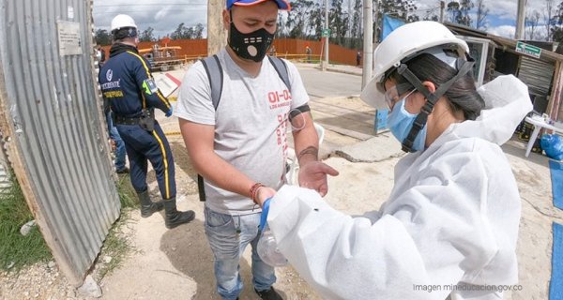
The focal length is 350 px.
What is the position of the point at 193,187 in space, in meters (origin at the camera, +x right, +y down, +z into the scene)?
(-1.08, 0.47, 4.28)

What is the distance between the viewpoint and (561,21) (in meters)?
38.8

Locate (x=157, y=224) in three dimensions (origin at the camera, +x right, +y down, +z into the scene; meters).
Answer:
(-1.27, 0.76, 3.55)

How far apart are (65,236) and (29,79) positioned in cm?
107

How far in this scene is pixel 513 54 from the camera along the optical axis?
308 inches

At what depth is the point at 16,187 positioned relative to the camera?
2.90 metres

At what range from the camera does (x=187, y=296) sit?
105 inches

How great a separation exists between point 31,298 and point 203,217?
5.17ft

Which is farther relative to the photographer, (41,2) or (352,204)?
(352,204)

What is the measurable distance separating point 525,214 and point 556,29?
4656cm

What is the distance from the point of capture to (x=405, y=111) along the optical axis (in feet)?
3.91

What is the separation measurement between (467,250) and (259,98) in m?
1.23

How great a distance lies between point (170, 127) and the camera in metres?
6.36

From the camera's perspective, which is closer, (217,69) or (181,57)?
(217,69)

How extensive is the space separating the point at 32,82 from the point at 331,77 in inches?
734

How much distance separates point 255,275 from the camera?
8.18ft

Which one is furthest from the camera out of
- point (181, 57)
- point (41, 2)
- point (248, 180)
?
point (181, 57)

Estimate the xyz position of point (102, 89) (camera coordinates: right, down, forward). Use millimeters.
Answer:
(-1743, -590, 3389)

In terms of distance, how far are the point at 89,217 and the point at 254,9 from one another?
2210 millimetres

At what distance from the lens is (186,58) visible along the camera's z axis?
2589cm

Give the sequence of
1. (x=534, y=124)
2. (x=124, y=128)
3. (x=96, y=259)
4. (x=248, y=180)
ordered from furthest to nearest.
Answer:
(x=534, y=124) > (x=124, y=128) > (x=96, y=259) > (x=248, y=180)

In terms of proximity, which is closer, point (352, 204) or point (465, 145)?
point (465, 145)

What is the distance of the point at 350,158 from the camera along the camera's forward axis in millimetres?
5383
